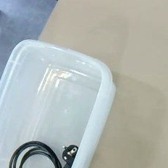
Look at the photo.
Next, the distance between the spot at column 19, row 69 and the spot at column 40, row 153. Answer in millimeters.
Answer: ~182 mm
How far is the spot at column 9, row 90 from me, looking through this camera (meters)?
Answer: ~0.520 m
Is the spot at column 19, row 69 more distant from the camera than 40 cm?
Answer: yep
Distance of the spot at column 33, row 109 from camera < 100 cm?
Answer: yep
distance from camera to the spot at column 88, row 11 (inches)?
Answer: ~23.0 in
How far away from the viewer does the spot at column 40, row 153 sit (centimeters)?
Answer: ~54.2 cm
